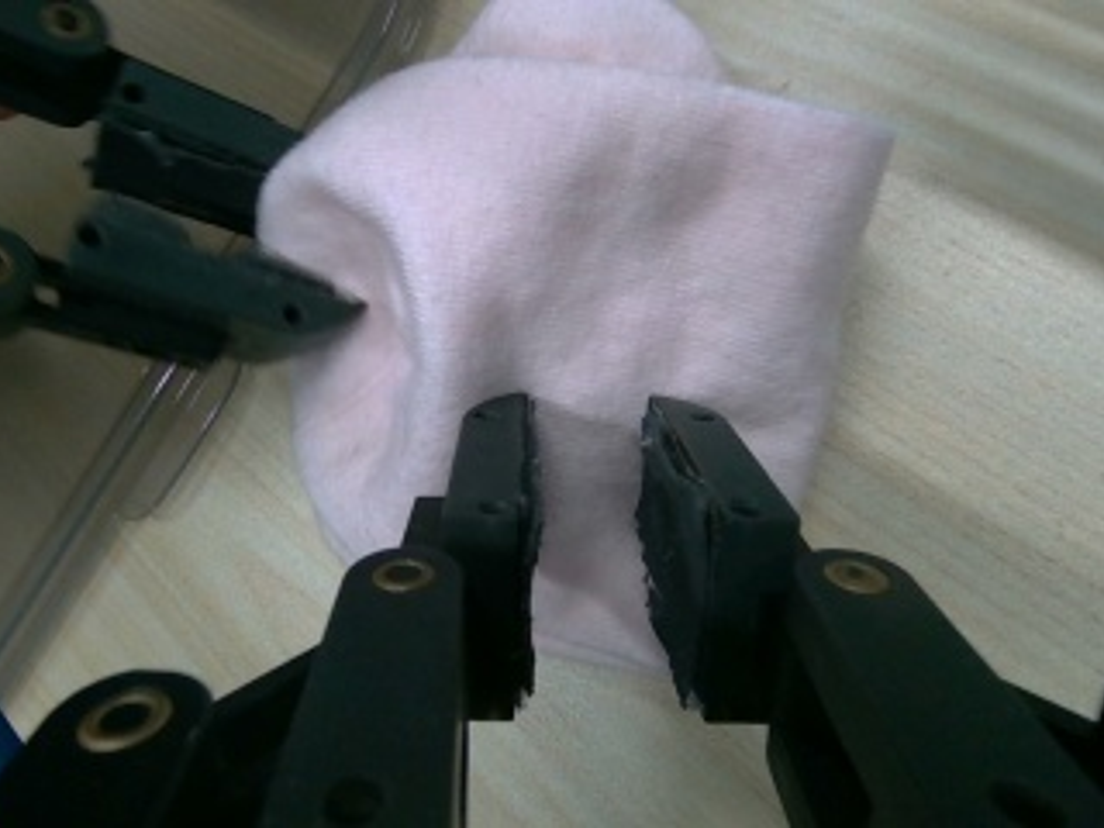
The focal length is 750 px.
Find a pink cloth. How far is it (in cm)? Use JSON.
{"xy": [581, 215], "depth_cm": 8.3}
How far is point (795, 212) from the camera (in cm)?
8.4
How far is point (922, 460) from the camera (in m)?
0.109
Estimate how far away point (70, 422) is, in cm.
16.5
